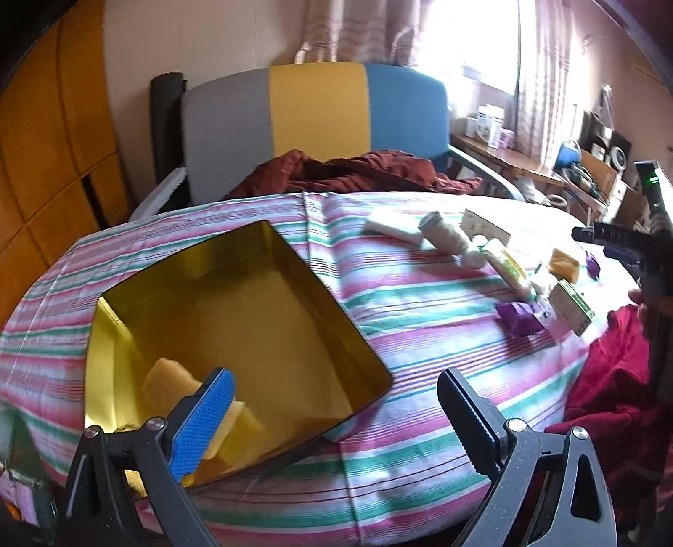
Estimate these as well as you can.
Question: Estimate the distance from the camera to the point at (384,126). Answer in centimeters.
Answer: 86.5 cm

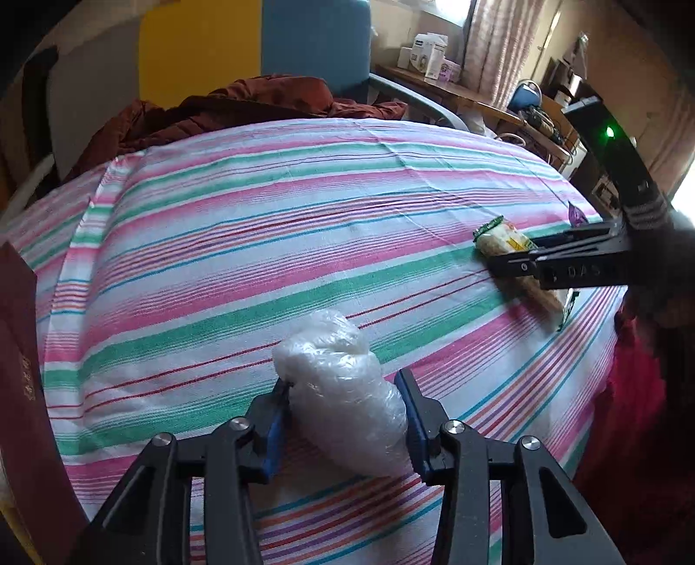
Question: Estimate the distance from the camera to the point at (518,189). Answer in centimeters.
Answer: 30.8 cm

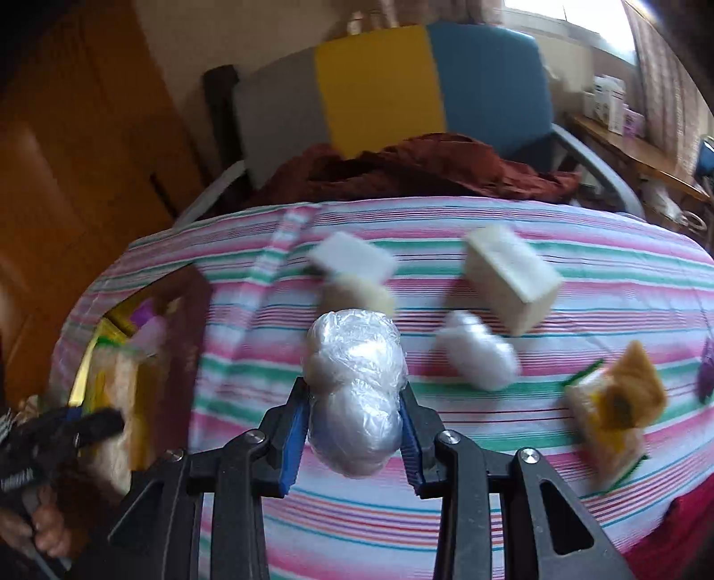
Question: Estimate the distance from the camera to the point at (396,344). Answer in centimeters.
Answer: 11.3 cm

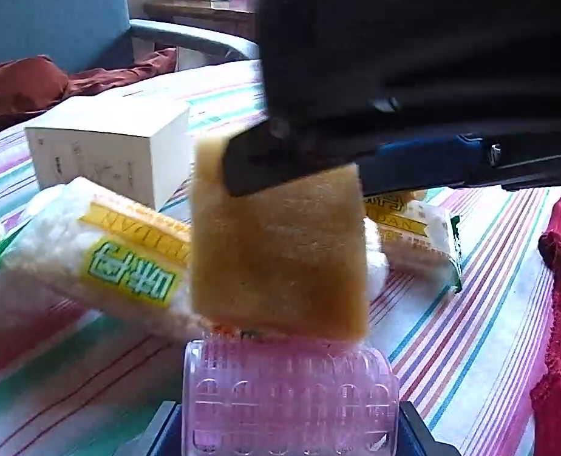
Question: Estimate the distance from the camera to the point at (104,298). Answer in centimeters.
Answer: 12.2 cm

